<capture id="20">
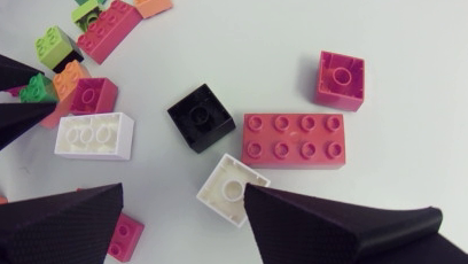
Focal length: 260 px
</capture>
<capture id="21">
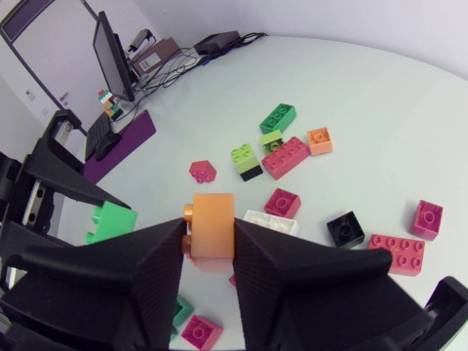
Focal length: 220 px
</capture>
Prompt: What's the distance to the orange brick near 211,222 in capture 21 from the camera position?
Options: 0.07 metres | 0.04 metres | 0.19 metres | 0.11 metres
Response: 0.11 metres

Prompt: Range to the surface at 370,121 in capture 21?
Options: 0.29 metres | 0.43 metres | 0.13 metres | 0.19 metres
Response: 0.29 metres

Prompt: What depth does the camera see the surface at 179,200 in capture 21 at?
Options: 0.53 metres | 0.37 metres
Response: 0.37 metres

